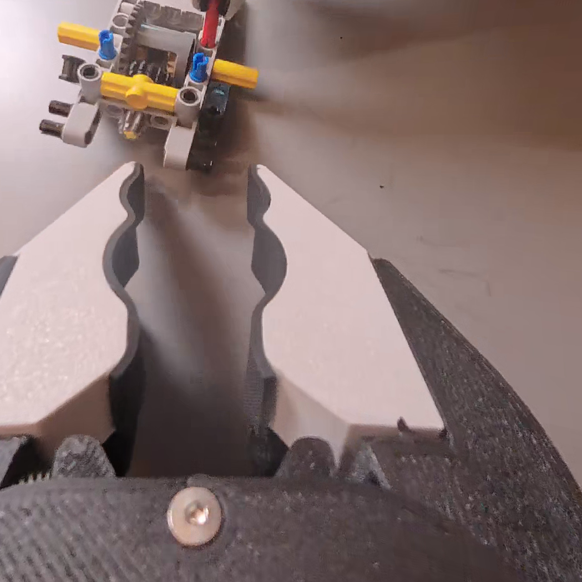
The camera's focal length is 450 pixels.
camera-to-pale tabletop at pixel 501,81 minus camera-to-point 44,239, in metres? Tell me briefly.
Looks like 0.083 m.

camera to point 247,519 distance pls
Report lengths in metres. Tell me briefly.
It's about 0.055 m away.

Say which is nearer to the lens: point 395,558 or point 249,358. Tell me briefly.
Point 395,558 is closer to the camera.

